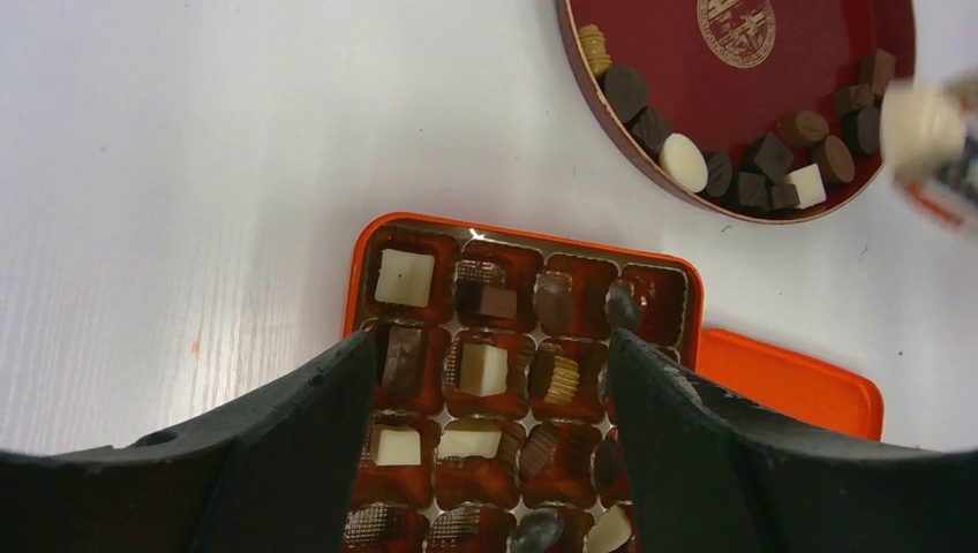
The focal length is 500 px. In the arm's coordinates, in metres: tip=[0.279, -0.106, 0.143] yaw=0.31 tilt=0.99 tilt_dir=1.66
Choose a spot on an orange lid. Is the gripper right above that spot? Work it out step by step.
Orange lid: pixel (792, 383)
Going straight down, the gripper lands at: (427, 331)
Offset right in the image: about 0.269 m
Offset up in the image: about -0.043 m
Image right, in the arm's axes = (cos(yaw), sin(yaw)) = (cos(0.31), sin(0.31)) = (0.952, 0.305)
Image up, in the arm's axes = (-sin(yaw), cos(yaw)) = (-0.305, 0.952)
Move = offset right * image right + offset up * image up = 0.269 * (0.952, 0.305) + (-0.043) * (-0.305, 0.952) = (0.269, 0.041) m
New position = tip + move = (0.279, -0.106) + (0.269, 0.041) = (0.548, -0.065) m
Length of the move = sqrt(0.269^2 + 0.041^2) = 0.272 m
Lined up (within 0.02 m)? 0.272 >= 0.02, so no
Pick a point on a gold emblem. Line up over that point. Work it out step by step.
Gold emblem: pixel (749, 43)
Going straight down, the gripper lands at: (427, 331)
Offset right in the image: about 0.235 m
Offset up in the image: about 0.201 m
Image right, in the arm's axes = (cos(yaw), sin(yaw)) = (cos(0.31), sin(0.31)) = (0.952, 0.305)
Image up, in the arm's axes = (-sin(yaw), cos(yaw)) = (-0.305, 0.952)
Move = offset right * image right + offset up * image up = 0.235 * (0.952, 0.305) + 0.201 * (-0.305, 0.952) = (0.162, 0.263) m
New position = tip + move = (0.279, -0.106) + (0.162, 0.263) = (0.441, 0.157) m
Length of the move = sqrt(0.162^2 + 0.263^2) = 0.309 m
Lined up already (within 0.02 m)? 0.309 >= 0.02, so no
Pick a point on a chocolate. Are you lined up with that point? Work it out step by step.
Chocolate: pixel (829, 154)
Going straight down, the gripper lands at: (427, 331)
Offset right in the image: about 0.290 m
Offset up in the image: about 0.120 m
Image right, in the arm's axes = (cos(yaw), sin(yaw)) = (cos(0.31), sin(0.31)) = (0.952, 0.305)
Image up, in the arm's axes = (-sin(yaw), cos(yaw)) = (-0.305, 0.952)
Move = offset right * image right + offset up * image up = 0.290 * (0.952, 0.305) + 0.120 * (-0.305, 0.952) = (0.239, 0.203) m
New position = tip + move = (0.279, -0.106) + (0.239, 0.203) = (0.518, 0.097) m
Length of the move = sqrt(0.239^2 + 0.203^2) = 0.314 m
Lined up (within 0.02 m)? 0.314 >= 0.02, so no
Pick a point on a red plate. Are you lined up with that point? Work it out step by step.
Red plate: pixel (735, 77)
Going straight down, the gripper lands at: (427, 331)
Offset right in the image: about 0.221 m
Offset up in the image: about 0.173 m
Image right, in the arm's axes = (cos(yaw), sin(yaw)) = (cos(0.31), sin(0.31)) = (0.952, 0.305)
Image up, in the arm's axes = (-sin(yaw), cos(yaw)) = (-0.305, 0.952)
Move = offset right * image right + offset up * image up = 0.221 * (0.952, 0.305) + 0.173 * (-0.305, 0.952) = (0.158, 0.232) m
New position = tip + move = (0.279, -0.106) + (0.158, 0.232) = (0.437, 0.126) m
Length of the move = sqrt(0.158^2 + 0.232^2) = 0.281 m
Lined up (within 0.02 m)? 0.281 >= 0.02, so no
